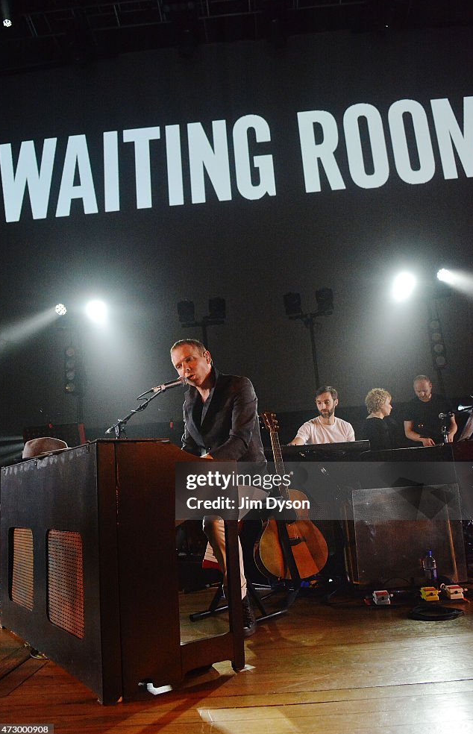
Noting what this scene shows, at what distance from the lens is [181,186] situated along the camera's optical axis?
6.65 m

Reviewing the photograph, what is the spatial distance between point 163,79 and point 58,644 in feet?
22.8

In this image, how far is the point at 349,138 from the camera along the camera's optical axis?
669 centimetres

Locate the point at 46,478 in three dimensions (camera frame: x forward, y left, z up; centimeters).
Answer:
(214, 74, -43)

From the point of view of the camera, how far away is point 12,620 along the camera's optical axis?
254 cm

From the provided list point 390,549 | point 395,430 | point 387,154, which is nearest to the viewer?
point 390,549

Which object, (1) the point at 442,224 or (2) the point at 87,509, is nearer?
(2) the point at 87,509

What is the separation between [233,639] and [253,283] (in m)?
5.35

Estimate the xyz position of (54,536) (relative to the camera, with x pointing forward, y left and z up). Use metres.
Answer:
(2.08, 0.69, -0.64)

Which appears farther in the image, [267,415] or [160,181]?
[160,181]

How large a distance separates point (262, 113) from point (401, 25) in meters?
2.11

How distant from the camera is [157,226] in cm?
696

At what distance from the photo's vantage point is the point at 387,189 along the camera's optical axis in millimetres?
6887

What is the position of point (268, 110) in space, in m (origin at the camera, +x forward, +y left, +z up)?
(6.90, -0.40, 3.24)

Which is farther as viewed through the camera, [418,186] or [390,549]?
[418,186]

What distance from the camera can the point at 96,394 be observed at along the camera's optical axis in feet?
22.5

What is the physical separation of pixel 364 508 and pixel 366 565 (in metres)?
0.34

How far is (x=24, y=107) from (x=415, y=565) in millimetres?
7016

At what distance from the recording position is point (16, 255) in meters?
6.98

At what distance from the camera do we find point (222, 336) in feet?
22.6

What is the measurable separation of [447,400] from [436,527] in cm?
271

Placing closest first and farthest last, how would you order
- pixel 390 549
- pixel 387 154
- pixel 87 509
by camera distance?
pixel 87 509 < pixel 390 549 < pixel 387 154

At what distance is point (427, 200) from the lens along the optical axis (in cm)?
687
